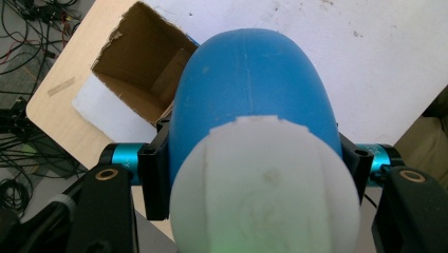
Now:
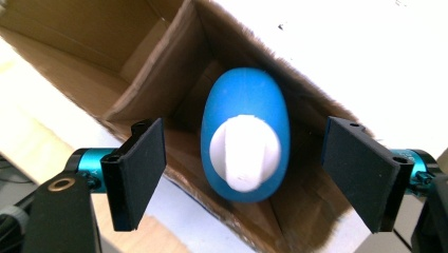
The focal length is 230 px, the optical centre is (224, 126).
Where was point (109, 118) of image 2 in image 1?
[157, 123]
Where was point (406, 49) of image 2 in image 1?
[361, 68]
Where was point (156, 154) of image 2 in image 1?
on the gripper
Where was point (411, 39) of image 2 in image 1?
[365, 61]
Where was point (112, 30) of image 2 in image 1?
[149, 61]
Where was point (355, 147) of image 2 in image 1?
on the gripper
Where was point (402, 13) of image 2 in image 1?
[357, 42]
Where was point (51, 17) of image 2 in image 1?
[118, 61]
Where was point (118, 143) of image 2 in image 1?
[150, 140]
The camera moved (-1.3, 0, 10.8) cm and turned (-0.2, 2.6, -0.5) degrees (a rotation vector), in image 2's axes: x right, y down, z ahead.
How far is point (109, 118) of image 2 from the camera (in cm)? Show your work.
Same point in image 1: (157, 123)
Lens distortion: small
With the camera's turn undone = (157, 123) rotated by (0.2, -2.6, 0.5) degrees = (146, 122)
Parallax in x = 146 - 109 = 37 px
Pixels from centre = 146 - 224 = -78 px
Depth = (focal length · move right - pixels from centre · move ahead) / parallax = (230 · (-1.3) - (-78) · 10.8) / 37 = (-299 - (-842.4)) / 37 = 543.4 / 37 = 14.7 cm
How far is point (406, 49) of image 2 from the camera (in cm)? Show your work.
Same point in image 1: (361, 68)
Lens distortion: small
With the camera's turn undone = (361, 68) rotated by (0.2, -2.6, 0.5) degrees = (348, 70)
Parallax in x = 348 - 406 = -58 px
Pixels from centre = 348 - 224 = 124 px
Depth = (focal length · move right - pixels from centre · move ahead) / parallax = (230 · (-1.3) - 124 · 10.8) / (-58) = (-299 - 1339.2) / (-58) = -1638.2 / (-58) = 28.2 cm
